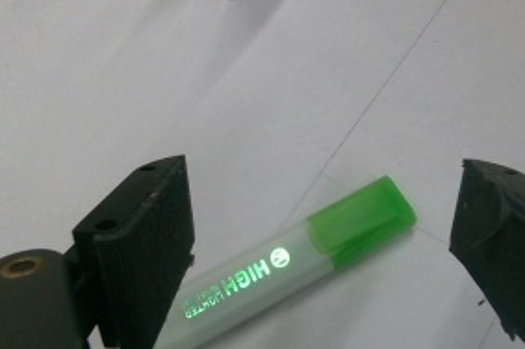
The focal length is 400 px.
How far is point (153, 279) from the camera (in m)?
0.087
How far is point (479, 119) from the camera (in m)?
0.189
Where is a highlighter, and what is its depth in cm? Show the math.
Position in the image: (294, 270)
Endpoints: (261, 246), (289, 294)
Apparent size = sqrt((289 - 261)^2 + (294 - 246)^2) = 56 px
True size ≈ 2.2 cm
Depth = focal length * true size / apparent size = 400 * 2.2 / 56 = 15.7 cm
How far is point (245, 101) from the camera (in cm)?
20.8
